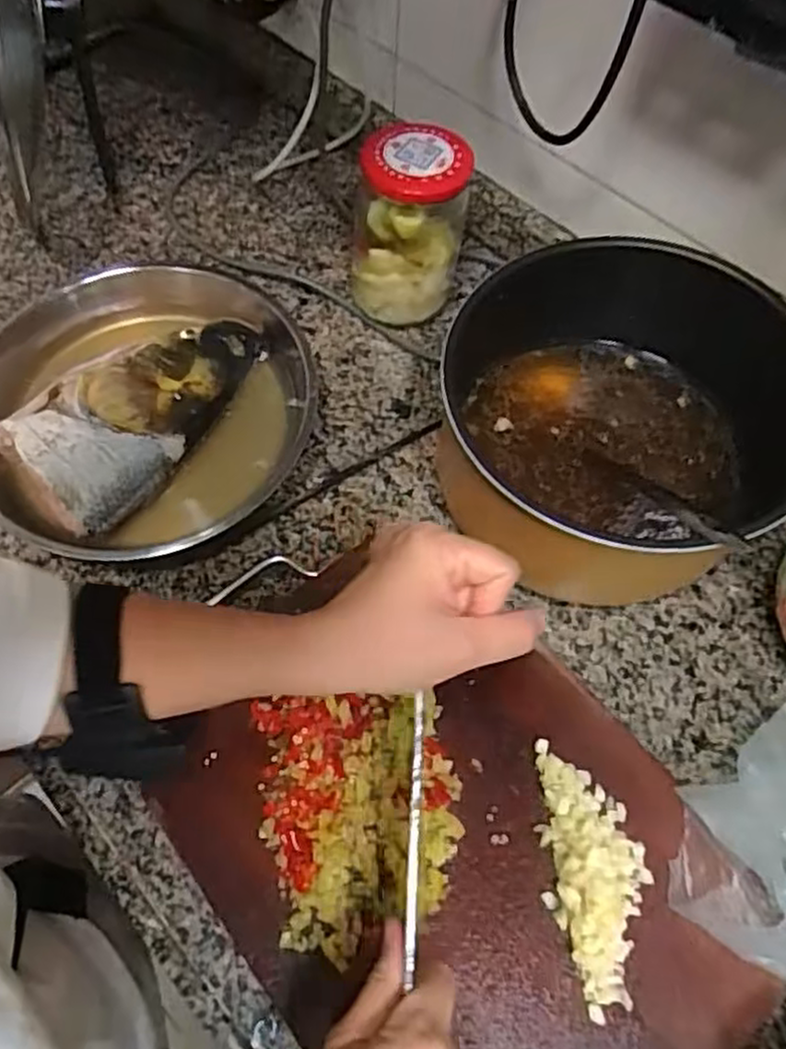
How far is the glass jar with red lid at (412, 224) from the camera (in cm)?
60.2
